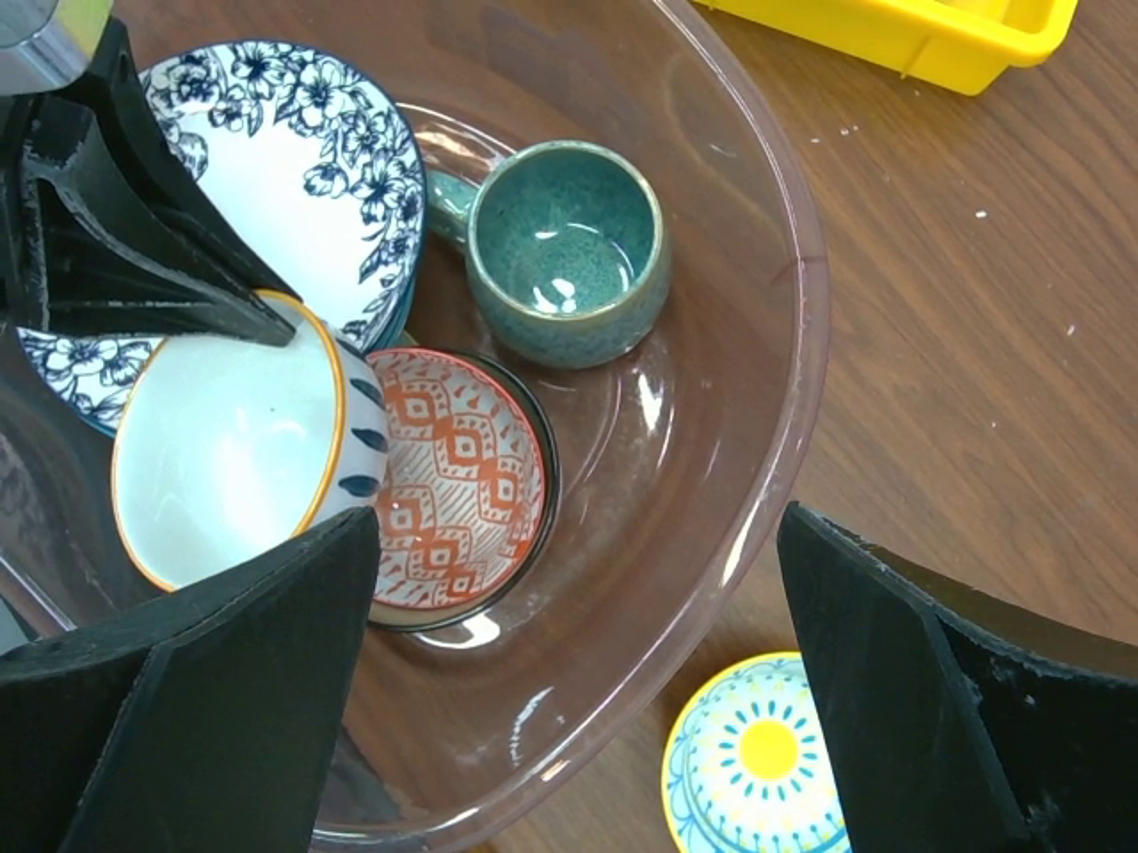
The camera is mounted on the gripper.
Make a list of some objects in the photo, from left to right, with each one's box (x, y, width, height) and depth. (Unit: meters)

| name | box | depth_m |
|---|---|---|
| transparent brown plastic basin | [0, 0, 829, 851] | 0.402 |
| blue floral plate | [20, 41, 405, 393] | 0.361 |
| orange patterned bowl | [368, 348, 178, 262] | 0.329 |
| green ceramic mug | [427, 140, 243, 228] | 0.406 |
| blue floral plate | [661, 652, 191, 201] | 0.371 |

